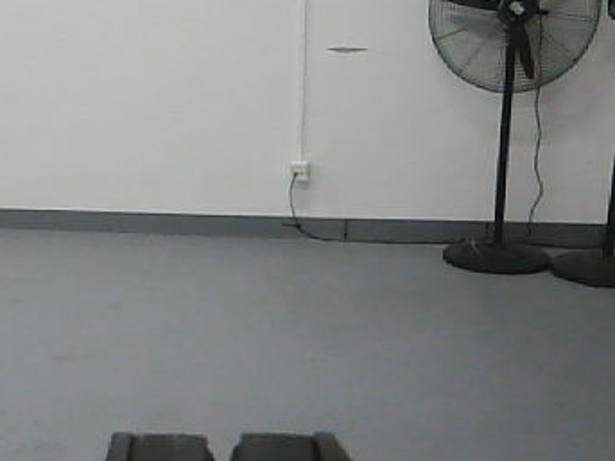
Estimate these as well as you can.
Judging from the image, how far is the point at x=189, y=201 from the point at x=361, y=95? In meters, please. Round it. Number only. 0.86
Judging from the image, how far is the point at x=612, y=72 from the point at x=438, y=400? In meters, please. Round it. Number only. 1.82
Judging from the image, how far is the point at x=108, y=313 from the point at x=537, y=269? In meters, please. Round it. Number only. 1.61
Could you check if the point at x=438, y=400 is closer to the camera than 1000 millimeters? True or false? false
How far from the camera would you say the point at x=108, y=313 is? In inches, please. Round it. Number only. 113
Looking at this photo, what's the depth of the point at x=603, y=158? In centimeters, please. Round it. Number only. 365
